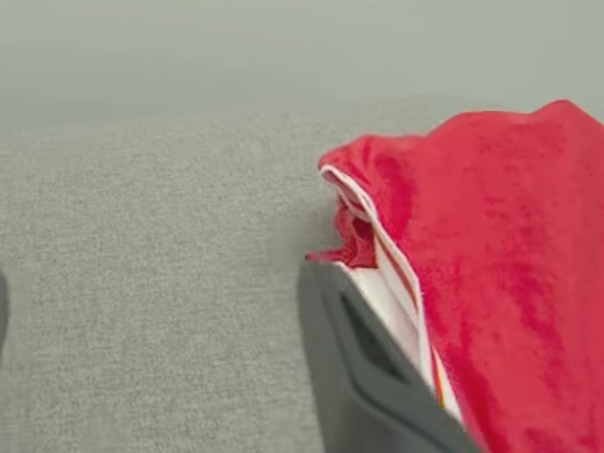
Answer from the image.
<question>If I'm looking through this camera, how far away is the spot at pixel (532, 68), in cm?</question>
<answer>89.3 cm</answer>
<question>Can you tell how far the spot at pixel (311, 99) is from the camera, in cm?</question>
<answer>81.8 cm</answer>
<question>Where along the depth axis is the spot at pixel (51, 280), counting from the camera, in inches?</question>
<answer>12.2 in</answer>
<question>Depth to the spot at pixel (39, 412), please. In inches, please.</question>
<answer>9.9 in</answer>
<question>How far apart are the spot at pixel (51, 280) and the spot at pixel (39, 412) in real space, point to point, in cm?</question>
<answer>7.5 cm</answer>
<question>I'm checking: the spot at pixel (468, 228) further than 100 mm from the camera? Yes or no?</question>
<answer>Yes</answer>
